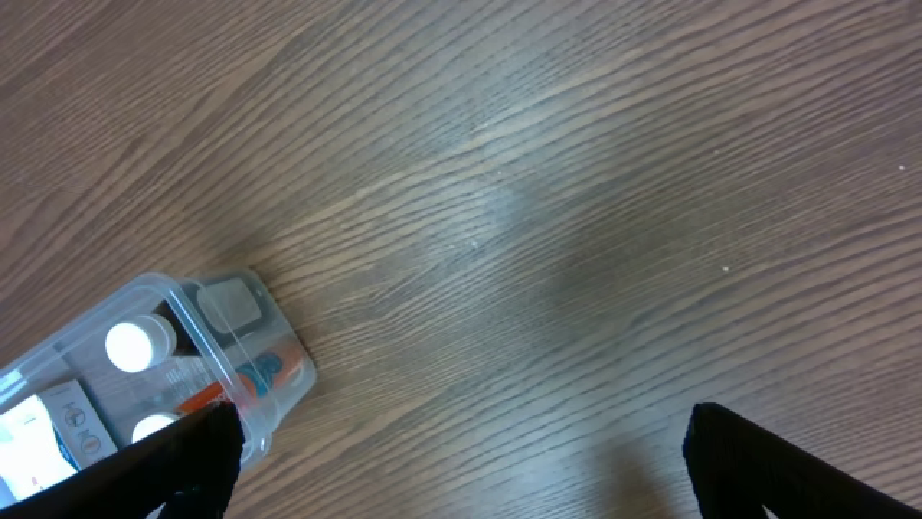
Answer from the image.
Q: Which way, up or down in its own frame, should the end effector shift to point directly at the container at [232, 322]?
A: down
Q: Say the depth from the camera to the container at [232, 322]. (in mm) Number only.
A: 318
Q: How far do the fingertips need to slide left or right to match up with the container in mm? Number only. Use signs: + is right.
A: -155
